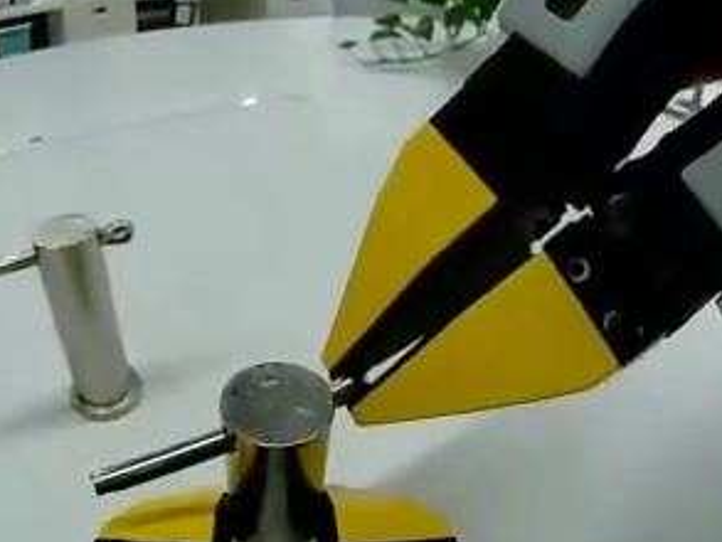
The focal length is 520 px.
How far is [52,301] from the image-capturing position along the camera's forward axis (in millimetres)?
128

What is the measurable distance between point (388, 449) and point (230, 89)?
0.446 metres

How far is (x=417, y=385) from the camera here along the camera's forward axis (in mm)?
85

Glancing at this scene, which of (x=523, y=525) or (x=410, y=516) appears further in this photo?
(x=523, y=525)

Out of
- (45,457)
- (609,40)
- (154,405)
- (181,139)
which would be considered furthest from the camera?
(181,139)

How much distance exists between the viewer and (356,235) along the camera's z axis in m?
0.267

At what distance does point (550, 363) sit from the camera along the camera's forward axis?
7.1cm

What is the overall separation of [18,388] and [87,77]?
540 mm

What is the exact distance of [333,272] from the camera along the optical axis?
236 mm

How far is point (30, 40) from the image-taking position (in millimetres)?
3414

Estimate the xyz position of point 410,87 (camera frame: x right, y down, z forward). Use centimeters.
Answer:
(6.1, -20.5, 56.2)

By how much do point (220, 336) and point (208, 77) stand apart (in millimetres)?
447

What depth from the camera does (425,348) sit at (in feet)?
0.275

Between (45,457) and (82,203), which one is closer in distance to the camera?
(45,457)

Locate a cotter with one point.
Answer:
[163, 457]

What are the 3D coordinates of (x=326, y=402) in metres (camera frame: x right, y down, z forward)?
(-0.006, 0.024, 0.092)

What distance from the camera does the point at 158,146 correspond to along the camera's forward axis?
355 mm
